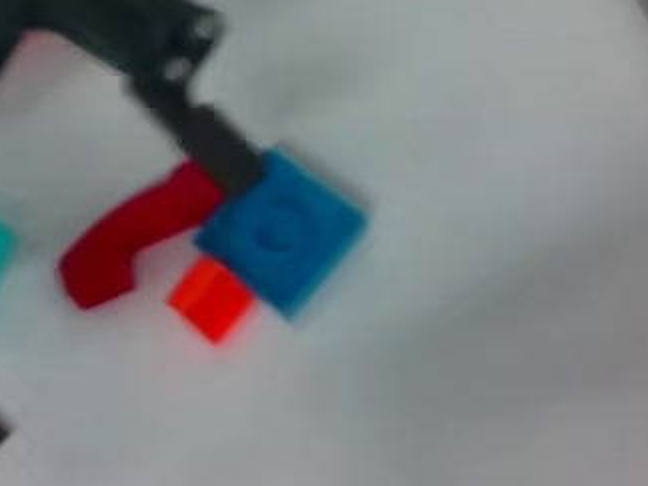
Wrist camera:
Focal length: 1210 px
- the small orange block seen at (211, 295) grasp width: 1.7 centimetres.
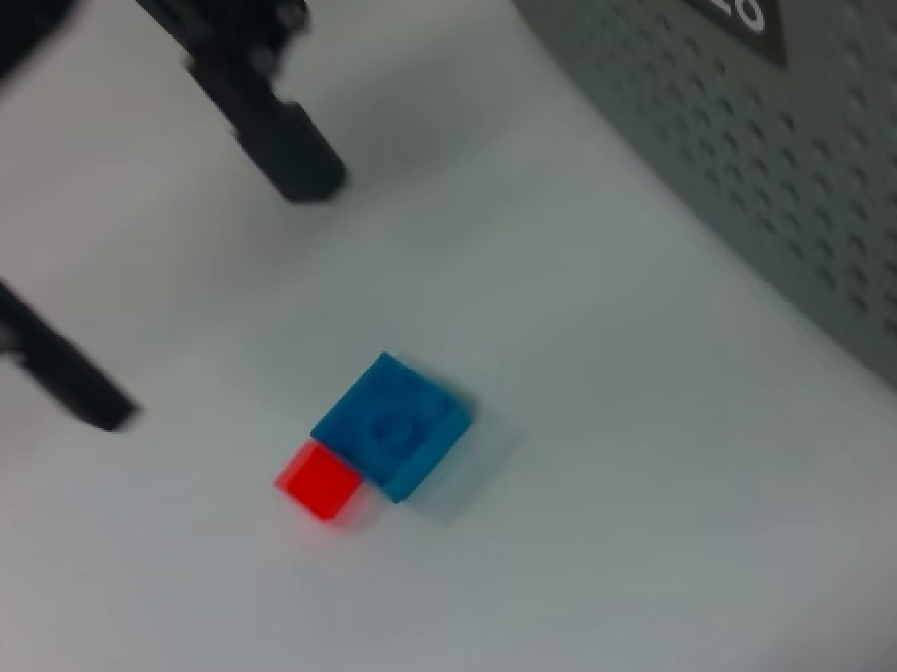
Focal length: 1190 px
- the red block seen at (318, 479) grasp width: 1.8 centimetres.
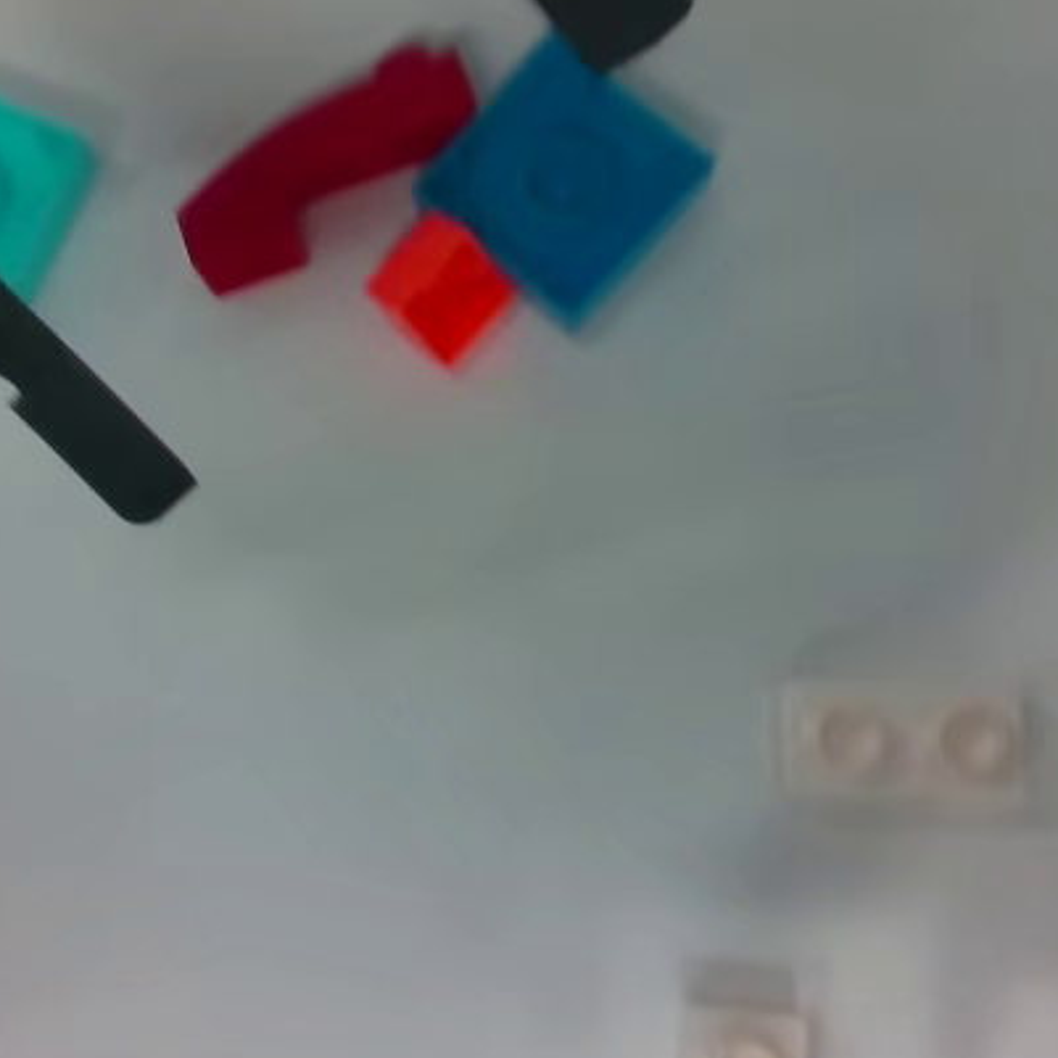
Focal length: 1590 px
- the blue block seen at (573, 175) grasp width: 3.1 centimetres.
